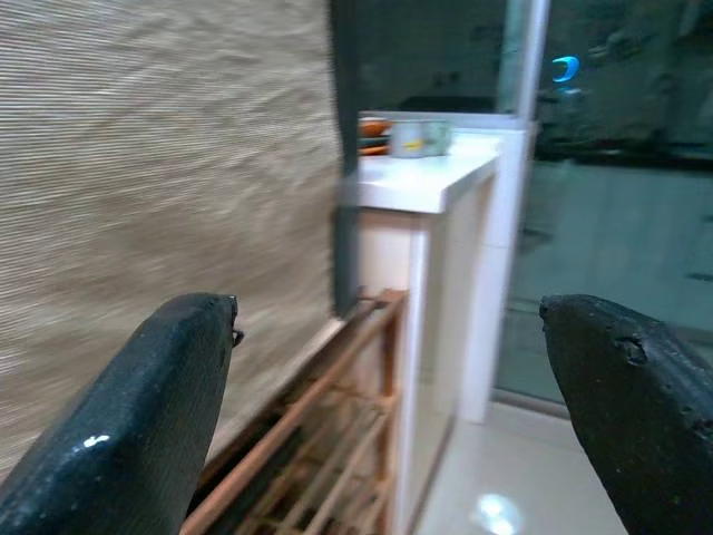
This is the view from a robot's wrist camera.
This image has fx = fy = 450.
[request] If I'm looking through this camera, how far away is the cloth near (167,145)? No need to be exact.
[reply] 246 mm
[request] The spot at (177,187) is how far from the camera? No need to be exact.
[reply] 255 mm
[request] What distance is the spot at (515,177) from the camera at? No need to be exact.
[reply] 1003 mm
